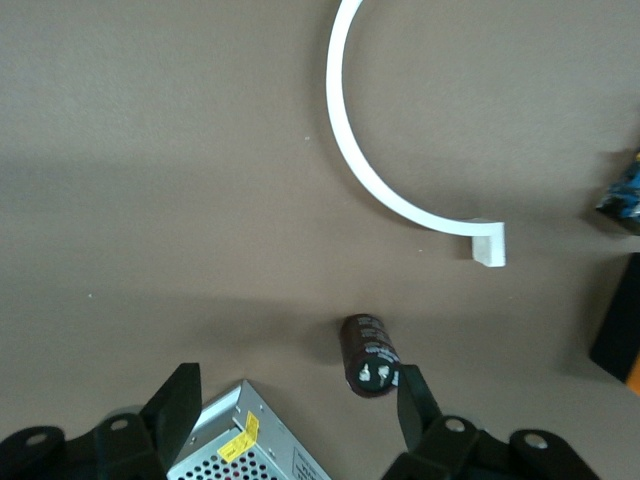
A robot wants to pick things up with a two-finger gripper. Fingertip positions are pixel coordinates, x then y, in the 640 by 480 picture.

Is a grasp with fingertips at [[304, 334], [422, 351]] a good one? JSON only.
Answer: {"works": true}

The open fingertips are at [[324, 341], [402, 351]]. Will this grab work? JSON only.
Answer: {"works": true}

